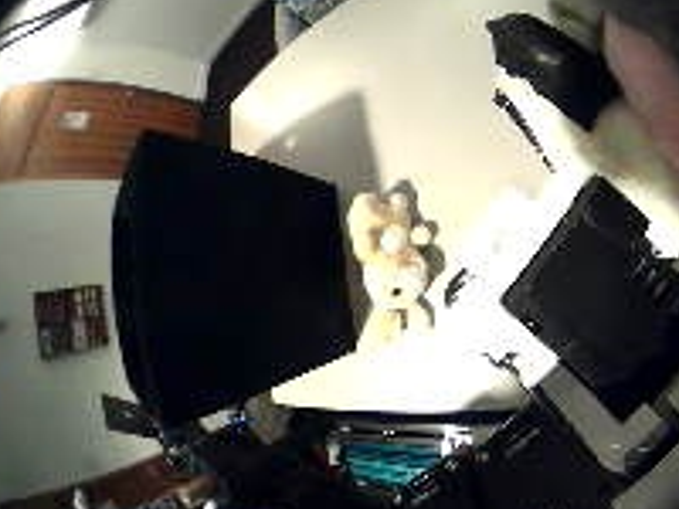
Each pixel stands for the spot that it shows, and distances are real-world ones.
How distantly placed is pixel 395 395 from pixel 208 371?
0.26 meters

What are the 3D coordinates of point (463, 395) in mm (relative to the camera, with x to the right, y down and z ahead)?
(157, 177, 270)

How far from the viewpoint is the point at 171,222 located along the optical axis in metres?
0.21

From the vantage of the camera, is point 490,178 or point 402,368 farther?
point 402,368

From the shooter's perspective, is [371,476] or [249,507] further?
[249,507]

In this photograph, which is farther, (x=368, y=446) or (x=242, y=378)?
(x=368, y=446)

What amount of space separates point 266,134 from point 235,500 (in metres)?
1.08

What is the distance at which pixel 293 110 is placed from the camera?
1.686ft

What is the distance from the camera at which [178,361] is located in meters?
0.19

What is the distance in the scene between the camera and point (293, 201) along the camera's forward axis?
34.2 centimetres

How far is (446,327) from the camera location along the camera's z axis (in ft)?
0.97

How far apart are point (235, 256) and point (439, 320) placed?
251 mm

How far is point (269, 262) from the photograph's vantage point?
0.963 ft

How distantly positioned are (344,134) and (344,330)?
12.58 inches

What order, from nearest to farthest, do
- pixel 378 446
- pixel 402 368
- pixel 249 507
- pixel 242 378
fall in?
pixel 242 378 → pixel 402 368 → pixel 378 446 → pixel 249 507

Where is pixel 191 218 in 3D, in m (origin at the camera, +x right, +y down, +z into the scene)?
(-0.138, -0.037, 0.229)

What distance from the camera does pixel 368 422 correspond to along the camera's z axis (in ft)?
1.36

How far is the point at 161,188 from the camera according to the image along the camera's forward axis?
0.687ft

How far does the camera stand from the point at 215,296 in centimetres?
23.3

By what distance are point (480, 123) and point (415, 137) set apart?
3.51 inches

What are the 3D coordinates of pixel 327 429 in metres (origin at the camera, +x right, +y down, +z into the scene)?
(-0.073, 0.769, 0.979)

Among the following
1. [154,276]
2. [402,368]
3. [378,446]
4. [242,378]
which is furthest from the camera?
[378,446]

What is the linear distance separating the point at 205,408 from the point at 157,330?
0.08 metres
